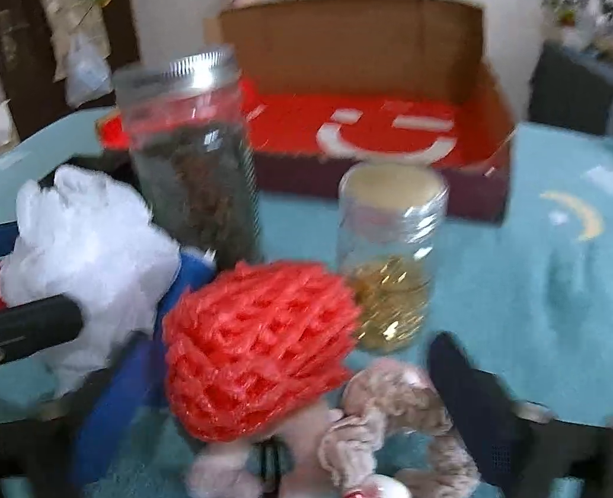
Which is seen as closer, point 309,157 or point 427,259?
point 427,259

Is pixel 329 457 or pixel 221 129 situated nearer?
pixel 329 457

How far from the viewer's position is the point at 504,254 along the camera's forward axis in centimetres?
22.2

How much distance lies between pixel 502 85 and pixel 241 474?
1.43m

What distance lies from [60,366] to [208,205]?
97 mm

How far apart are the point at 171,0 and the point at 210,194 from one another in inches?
68.40

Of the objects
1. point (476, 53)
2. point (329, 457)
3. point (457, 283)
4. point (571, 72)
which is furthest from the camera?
point (571, 72)

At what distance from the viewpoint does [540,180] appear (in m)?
0.30

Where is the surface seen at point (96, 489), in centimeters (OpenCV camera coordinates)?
(-8.8, 10.5, 11.2)

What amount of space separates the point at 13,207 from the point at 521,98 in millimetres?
1470

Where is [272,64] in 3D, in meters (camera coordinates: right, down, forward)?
(-0.046, -0.256, 0.461)

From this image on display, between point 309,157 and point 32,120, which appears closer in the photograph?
point 309,157

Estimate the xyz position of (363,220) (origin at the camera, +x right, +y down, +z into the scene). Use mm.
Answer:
(21, -10, 136)

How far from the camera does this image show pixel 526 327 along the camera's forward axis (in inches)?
6.78

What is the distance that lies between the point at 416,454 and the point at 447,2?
1.467 feet

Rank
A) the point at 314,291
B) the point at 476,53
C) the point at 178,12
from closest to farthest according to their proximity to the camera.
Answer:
1. the point at 314,291
2. the point at 476,53
3. the point at 178,12

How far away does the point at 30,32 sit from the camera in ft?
3.07

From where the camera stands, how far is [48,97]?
112.6 centimetres

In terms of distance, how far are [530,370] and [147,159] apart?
0.686 feet

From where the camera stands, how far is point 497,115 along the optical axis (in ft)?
0.80

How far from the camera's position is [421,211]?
0.415 ft

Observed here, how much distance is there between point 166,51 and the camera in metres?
1.51

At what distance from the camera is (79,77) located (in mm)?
1151
